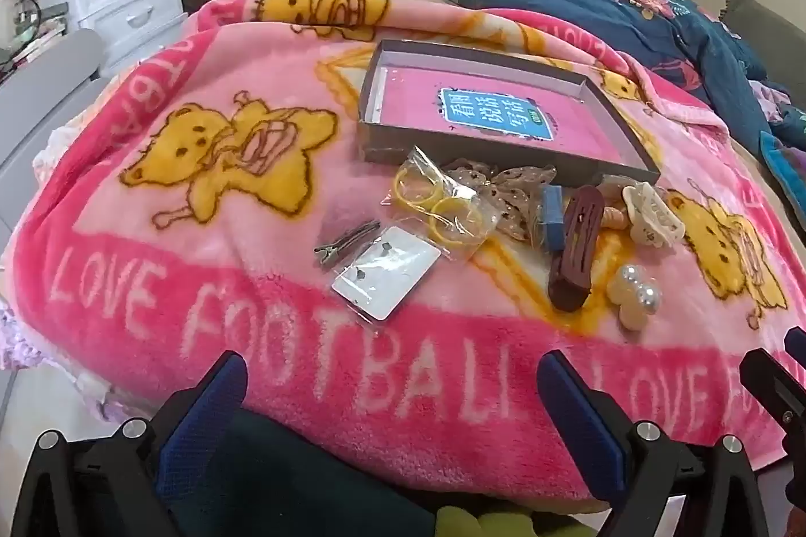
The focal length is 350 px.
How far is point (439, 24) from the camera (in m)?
0.469
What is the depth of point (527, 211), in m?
0.249
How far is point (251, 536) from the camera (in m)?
0.124
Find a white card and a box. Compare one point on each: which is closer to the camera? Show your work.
White card: at (375, 282), depth ≈ 21.3 cm
Box: at (506, 111), depth ≈ 36.5 cm
Compare the depths: 21.3 < 36.5
Closer to the camera: white card
